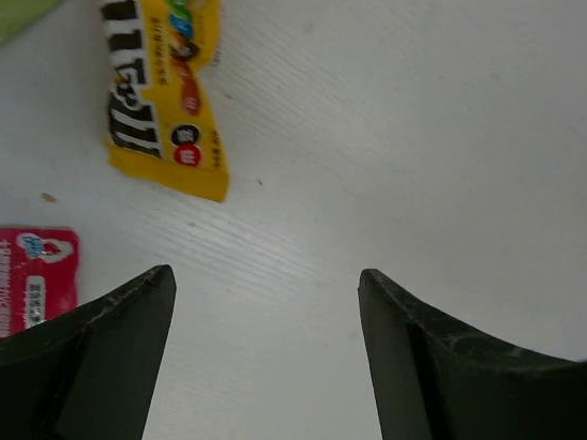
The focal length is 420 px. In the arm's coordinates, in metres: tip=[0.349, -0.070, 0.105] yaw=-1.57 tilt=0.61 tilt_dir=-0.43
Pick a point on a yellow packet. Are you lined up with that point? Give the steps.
Yellow packet: pixel (161, 21)
Spot straight below the gripper: (226, 209)
Gap right in the image ≈ -0.027 m
Gap up in the image ≈ 0.087 m
Image right, in the arm's axes = (cos(yaw), sin(yaw)) = (cos(-1.57), sin(-1.57)) = (0.001, -1.000)
Image up, in the arm's axes = (-sin(yaw), cos(yaw)) = (1.000, 0.001)
Move = gap right · image right + gap up · image up = -0.027 · (0.001, -1.000) + 0.087 · (1.000, 0.001) = (0.087, 0.027) m
New position = tip + move = (0.349, -0.070) + (0.087, 0.027) = (0.436, -0.043) m
Length of the move = √(0.087² + 0.027²) = 0.091 m
Lined up (within 0.02 m)? 0.091 ≥ 0.02, so no
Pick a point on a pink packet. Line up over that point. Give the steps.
Pink packet: pixel (11, 276)
Spot straight below the gripper: (226, 209)
Gap right in the image ≈ -0.108 m
Gap up in the image ≈ -0.025 m
Image right, in the arm's axes = (cos(yaw), sin(yaw)) = (cos(-1.57), sin(-1.57)) = (0.001, -1.000)
Image up, in the arm's axes = (-sin(yaw), cos(yaw)) = (1.000, 0.001)
Move = gap right · image right + gap up · image up = -0.108 · (0.001, -1.000) + (-0.025) · (1.000, 0.001) = (-0.025, 0.108) m
New position = tip + move = (0.349, -0.070) + (-0.025, 0.108) = (0.324, 0.038) m
Length of the move = √((-0.025)² + 0.108²) = 0.111 m
Lined up already (within 0.02 m)? 0.111 ≥ 0.02, so no
